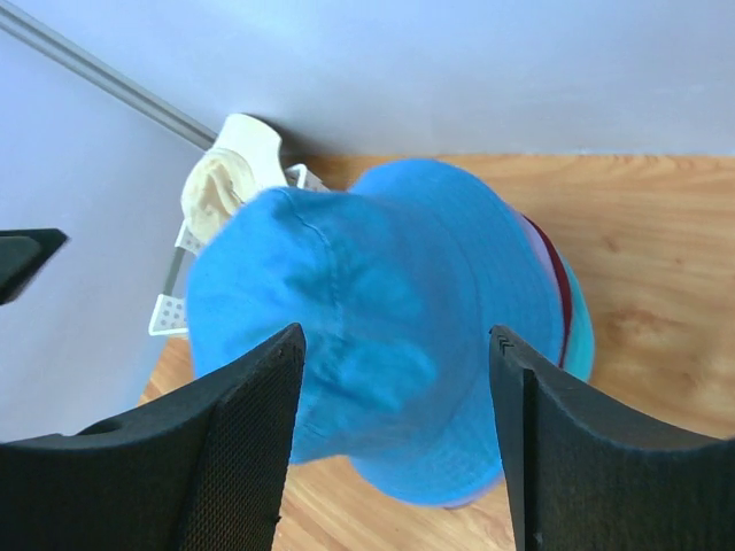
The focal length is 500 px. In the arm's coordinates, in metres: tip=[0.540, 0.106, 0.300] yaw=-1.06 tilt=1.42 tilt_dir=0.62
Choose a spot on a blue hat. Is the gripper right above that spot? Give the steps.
Blue hat: pixel (393, 263)
Spot straight below the gripper: (640, 460)
Error right in the picture: about -0.049 m
Error up in the picture: about 0.071 m
Picture right, in the arm's axes = (cos(yaw), sin(yaw)) = (cos(-1.06), sin(-1.06)) = (0.489, -0.872)
Picture up, in the arm's axes = (-sin(yaw), cos(yaw)) = (0.872, 0.489)
Move = error right * picture right + error up * picture up = -0.049 * (0.489, -0.872) + 0.071 * (0.872, 0.489) = (0.038, 0.077) m
Target = tip + move = (0.540, 0.106) + (0.038, 0.077) = (0.578, 0.183) m
Length of the move = sqrt(0.038^2 + 0.077^2) = 0.086 m
Lined up (within 0.02 m)? 0.086 >= 0.02, so no
